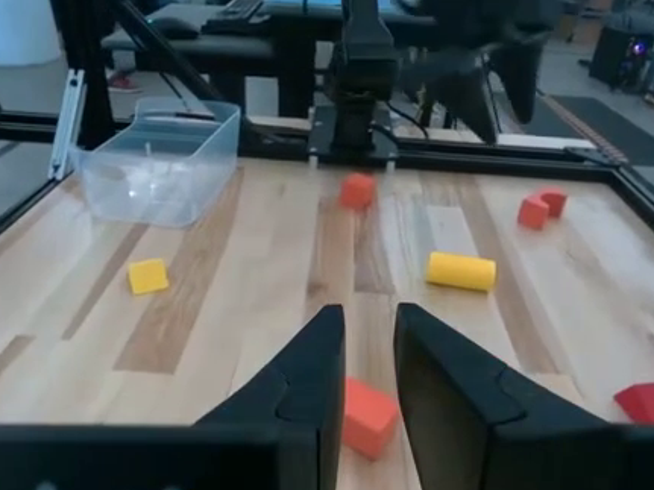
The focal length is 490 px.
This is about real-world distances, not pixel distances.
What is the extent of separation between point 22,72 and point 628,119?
4635mm

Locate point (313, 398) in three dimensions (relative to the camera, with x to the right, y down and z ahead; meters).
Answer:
(-0.002, 0.020, 0.065)

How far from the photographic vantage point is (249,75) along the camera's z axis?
1122 mm

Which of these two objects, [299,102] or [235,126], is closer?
[235,126]

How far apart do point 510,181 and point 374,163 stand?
19.2 cm

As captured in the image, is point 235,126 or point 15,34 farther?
point 15,34

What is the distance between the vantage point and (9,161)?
8.421 feet

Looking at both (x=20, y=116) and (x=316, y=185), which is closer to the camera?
(x=316, y=185)

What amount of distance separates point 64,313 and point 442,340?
15.86 inches

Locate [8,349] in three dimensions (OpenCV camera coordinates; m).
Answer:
(-0.242, 0.080, 0.369)

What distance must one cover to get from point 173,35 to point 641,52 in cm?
463.5

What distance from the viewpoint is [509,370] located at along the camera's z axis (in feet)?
0.240

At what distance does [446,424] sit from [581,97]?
505.5 cm

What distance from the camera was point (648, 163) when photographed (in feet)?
10.389

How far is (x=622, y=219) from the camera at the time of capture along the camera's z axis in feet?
1.993

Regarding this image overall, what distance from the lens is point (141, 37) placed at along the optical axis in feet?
2.123

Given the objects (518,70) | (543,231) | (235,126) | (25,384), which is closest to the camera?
(25,384)

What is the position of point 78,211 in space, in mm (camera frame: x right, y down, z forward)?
(-280, -38, 548)

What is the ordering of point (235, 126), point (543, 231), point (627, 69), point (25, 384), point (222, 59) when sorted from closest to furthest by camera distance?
point (25, 384) < point (543, 231) < point (235, 126) < point (222, 59) < point (627, 69)

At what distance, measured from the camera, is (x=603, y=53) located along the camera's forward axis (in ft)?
14.948

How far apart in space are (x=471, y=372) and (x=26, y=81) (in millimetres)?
4001

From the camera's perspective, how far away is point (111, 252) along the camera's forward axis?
484 mm

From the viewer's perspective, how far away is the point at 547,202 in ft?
1.960
